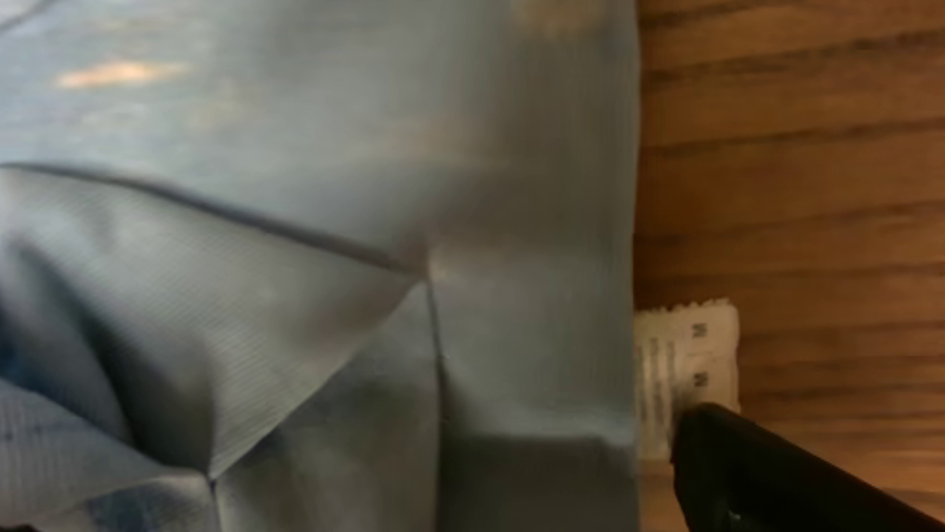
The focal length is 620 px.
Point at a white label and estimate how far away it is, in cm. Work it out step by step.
Location: (685, 368)
Edges: (635, 382), (736, 379)
Size in pixels = sqrt((736 - 635)^2 + (382 - 379)^2) = 101 px
Real size: about 1.5 cm
Depth = focal length * real size / size in pixels = 620 * 1.5 / 101 = 9.2 cm
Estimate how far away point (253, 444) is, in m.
0.095
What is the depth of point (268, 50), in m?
0.085
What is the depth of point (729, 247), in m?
0.089
